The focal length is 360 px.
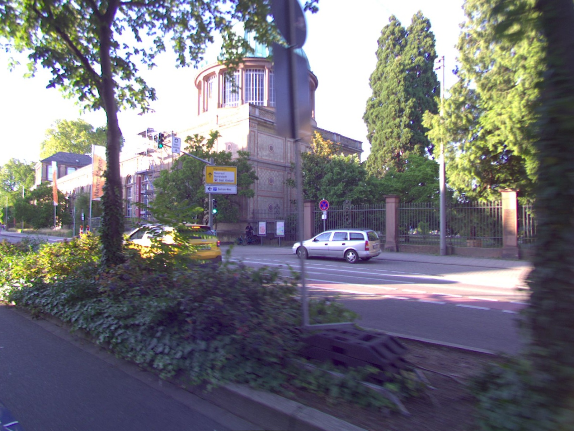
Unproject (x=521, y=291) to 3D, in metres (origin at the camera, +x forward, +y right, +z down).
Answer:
(9.13, 5.71, 1.81)

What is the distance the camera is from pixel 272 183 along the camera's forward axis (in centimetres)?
2947

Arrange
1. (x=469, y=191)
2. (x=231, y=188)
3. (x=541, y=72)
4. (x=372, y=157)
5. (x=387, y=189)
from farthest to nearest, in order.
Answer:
1. (x=372, y=157)
2. (x=387, y=189)
3. (x=231, y=188)
4. (x=469, y=191)
5. (x=541, y=72)

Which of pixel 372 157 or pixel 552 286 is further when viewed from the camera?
pixel 372 157

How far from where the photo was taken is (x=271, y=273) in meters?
11.8

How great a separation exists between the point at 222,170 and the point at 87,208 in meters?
25.8

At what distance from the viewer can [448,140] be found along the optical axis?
17421 mm

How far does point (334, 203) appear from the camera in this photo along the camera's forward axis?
77.3 feet

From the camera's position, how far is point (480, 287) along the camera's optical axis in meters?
9.85

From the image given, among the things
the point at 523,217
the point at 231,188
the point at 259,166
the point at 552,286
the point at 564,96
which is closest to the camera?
the point at 564,96

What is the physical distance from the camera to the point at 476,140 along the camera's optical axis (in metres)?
17.4

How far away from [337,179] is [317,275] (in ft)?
43.8

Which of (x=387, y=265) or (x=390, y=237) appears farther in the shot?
(x=390, y=237)

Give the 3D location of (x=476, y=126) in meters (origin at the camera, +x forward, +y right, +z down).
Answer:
(16.86, 8.63, -3.96)

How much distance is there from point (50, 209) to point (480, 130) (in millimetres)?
61001

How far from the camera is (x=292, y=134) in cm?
348

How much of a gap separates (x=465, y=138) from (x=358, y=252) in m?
7.35

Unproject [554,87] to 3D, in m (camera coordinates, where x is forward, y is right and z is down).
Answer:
(2.29, 1.63, -0.76)

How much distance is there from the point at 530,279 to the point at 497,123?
285 inches

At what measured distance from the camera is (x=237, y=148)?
28.4 metres

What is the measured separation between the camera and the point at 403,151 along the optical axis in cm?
5093

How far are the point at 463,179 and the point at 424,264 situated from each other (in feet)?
14.9

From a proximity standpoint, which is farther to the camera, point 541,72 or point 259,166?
point 259,166
